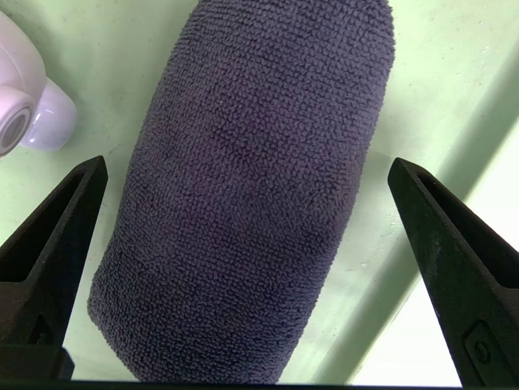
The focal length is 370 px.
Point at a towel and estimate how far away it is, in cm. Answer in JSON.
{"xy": [245, 167], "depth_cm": 8.8}
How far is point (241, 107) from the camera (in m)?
0.086
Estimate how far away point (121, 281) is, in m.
0.106
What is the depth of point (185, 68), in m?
0.095
